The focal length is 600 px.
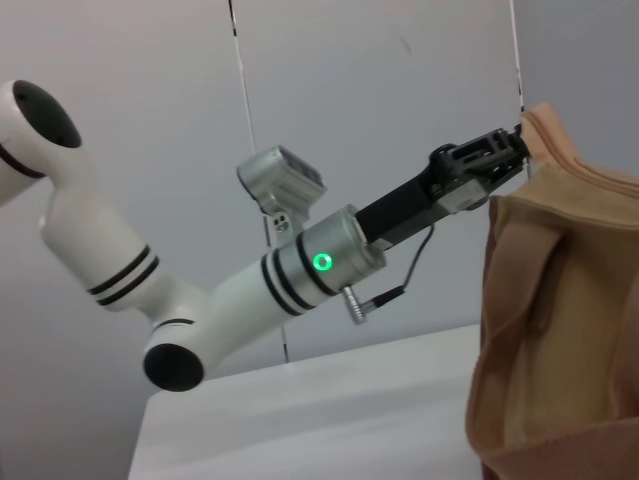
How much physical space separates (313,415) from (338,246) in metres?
0.263

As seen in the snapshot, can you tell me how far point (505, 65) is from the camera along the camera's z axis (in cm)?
90.9

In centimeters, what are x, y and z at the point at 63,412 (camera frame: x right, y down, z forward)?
(-35.8, 23.3, 83.1)

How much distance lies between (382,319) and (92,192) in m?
0.518

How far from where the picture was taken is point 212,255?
85.8cm

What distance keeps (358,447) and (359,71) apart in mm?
523

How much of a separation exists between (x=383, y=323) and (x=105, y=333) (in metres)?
0.398

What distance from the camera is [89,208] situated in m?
0.506

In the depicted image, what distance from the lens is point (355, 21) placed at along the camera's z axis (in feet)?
2.829

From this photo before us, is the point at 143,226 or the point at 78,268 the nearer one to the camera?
the point at 78,268

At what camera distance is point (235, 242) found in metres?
0.862

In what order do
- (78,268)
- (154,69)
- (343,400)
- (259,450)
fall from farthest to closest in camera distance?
(154,69) > (343,400) > (259,450) > (78,268)

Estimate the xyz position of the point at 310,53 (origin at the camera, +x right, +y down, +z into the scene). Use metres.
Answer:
(-0.023, -0.265, 0.855)

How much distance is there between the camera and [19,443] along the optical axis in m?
0.825

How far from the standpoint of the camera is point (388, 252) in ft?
2.972

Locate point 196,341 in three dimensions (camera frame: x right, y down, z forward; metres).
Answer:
(-0.114, 0.087, 0.530)

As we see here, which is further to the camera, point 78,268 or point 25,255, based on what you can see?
point 25,255

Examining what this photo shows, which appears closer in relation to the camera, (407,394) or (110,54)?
(407,394)

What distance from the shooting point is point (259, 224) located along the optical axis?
0.865m

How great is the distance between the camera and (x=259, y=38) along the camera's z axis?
840 millimetres

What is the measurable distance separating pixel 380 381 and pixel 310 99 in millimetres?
401

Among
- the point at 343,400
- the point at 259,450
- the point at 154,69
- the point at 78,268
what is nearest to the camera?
the point at 78,268

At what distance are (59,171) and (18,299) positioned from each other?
0.391 m
